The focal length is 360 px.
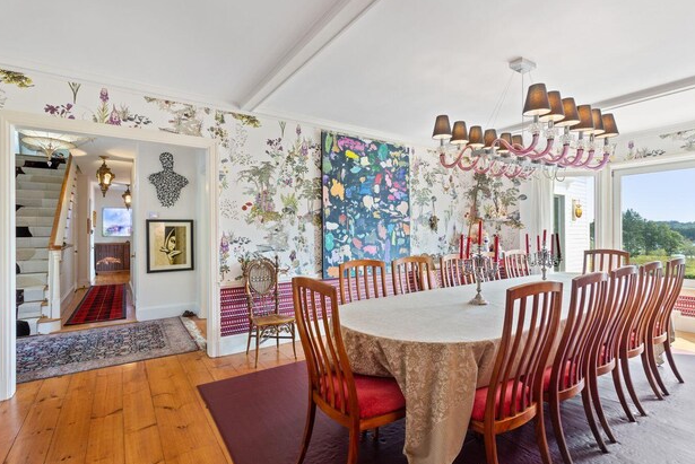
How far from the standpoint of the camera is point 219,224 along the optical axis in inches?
140

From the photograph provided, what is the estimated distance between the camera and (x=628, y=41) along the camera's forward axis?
2348mm

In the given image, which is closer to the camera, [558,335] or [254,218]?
[558,335]

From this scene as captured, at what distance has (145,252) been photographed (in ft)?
16.5

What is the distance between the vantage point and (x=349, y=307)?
2.22 metres

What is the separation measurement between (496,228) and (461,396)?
467cm

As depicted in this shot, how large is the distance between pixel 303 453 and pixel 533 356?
1.23 meters

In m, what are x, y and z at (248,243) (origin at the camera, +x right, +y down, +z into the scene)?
(-1.02, 0.12, 3.72)

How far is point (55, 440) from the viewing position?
212 cm

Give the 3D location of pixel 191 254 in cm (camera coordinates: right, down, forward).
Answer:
(-233, 34, 541)

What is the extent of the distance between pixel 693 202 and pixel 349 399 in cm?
505

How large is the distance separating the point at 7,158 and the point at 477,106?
13.1 ft

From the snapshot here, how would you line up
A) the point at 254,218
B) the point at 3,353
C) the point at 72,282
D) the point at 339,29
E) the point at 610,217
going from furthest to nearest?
the point at 72,282 > the point at 610,217 > the point at 254,218 > the point at 3,353 > the point at 339,29

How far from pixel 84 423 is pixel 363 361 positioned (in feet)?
6.36

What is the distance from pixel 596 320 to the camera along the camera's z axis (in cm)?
184

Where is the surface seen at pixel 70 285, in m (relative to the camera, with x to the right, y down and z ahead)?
(-4.92, 0.94, 6.44)

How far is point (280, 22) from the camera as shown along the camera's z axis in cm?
216

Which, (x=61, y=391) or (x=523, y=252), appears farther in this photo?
(x=523, y=252)

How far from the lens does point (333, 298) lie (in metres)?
1.47

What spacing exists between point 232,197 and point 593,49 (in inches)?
125

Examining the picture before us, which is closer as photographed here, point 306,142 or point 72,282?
point 306,142

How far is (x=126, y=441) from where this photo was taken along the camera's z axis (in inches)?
82.8

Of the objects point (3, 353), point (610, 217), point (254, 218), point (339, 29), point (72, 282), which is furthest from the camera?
point (72, 282)
